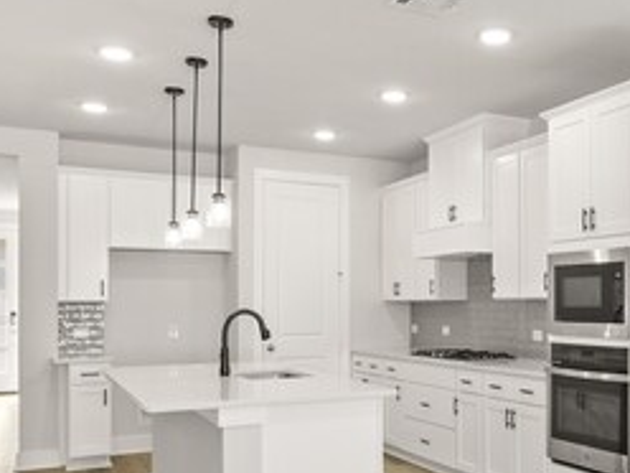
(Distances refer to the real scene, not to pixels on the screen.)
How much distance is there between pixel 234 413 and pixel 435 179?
322 centimetres

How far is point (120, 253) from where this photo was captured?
24.5ft

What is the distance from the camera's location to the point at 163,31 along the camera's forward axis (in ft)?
14.3

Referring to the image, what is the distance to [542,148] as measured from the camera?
4908 mm

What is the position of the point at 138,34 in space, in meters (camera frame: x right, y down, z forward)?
(-0.82, -0.98, 4.42)

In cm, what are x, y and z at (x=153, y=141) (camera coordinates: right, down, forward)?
(-124, -75, 718)

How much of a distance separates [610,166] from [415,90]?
5.35 ft

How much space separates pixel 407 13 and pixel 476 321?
10.7 ft

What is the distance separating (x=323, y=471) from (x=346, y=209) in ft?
12.7

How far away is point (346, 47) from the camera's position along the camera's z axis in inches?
174

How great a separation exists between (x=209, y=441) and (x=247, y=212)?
3405mm

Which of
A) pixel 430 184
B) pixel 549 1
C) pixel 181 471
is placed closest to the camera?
pixel 549 1

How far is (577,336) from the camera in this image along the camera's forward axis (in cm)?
410

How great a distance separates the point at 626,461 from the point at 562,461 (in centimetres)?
56

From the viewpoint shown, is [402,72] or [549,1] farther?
[402,72]

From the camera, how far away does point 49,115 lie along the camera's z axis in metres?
6.38

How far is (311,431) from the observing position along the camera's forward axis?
364 cm

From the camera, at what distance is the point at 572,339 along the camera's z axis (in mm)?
4141

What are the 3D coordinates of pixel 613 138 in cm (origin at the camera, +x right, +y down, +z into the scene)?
(152, -51, 390)

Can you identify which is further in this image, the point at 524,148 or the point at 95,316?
the point at 95,316

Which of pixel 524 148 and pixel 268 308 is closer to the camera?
pixel 524 148

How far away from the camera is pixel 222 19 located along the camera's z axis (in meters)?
4.09

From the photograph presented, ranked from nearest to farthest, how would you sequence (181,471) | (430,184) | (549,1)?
(549,1) < (181,471) < (430,184)
